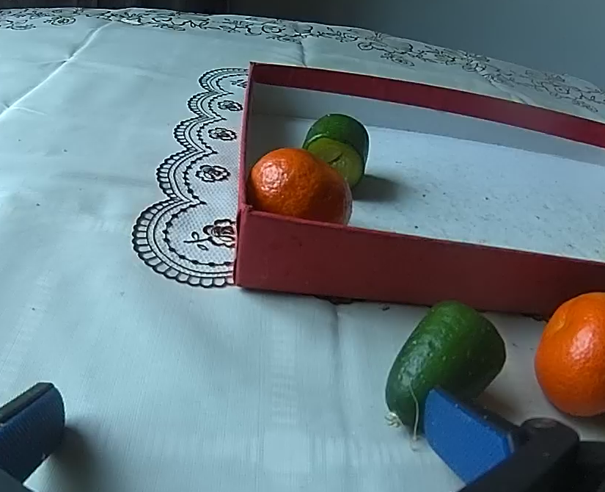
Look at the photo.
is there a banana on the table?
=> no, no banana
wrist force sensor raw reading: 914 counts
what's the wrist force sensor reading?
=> 914 counts
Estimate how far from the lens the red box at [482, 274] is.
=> 7.9in
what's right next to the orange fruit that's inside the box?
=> a cut green vegetable piece
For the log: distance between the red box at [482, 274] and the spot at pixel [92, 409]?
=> 5.7in
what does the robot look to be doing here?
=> sorting produce into a box
